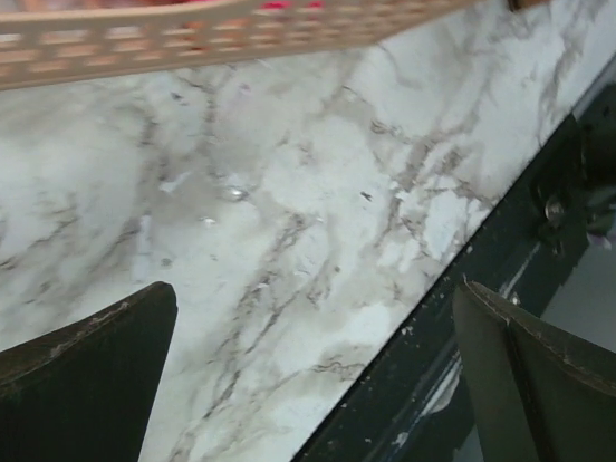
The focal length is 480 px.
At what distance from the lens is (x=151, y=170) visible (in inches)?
9.67

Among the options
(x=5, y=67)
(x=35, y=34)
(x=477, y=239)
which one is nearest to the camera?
(x=35, y=34)

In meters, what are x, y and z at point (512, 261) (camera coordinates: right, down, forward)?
(0.183, 0.027, 0.419)

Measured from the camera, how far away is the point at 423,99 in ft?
1.146

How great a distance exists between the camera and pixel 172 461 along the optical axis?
0.258 meters

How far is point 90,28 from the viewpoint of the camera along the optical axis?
165mm

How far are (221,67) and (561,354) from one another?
22.9 cm

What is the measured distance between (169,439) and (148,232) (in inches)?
4.28

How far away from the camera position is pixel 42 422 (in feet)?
0.273

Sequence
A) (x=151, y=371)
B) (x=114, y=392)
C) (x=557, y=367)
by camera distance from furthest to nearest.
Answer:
(x=151, y=371), (x=114, y=392), (x=557, y=367)

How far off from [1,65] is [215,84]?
103 mm

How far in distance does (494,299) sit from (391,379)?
0.787 feet

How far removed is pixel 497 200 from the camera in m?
0.404

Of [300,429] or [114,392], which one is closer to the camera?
[114,392]

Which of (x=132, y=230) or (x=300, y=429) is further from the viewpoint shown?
(x=300, y=429)

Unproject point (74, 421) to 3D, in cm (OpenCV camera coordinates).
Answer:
(-4.4, 3.6, 9.3)

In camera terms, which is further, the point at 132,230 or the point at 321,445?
the point at 321,445

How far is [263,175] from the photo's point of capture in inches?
11.04

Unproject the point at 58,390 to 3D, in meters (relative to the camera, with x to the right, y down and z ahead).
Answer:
(-0.044, 0.028, 0.088)

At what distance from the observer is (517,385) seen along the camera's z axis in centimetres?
9.7

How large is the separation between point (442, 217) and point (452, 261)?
0.124ft

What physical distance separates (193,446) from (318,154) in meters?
0.181

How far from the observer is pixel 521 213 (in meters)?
0.424
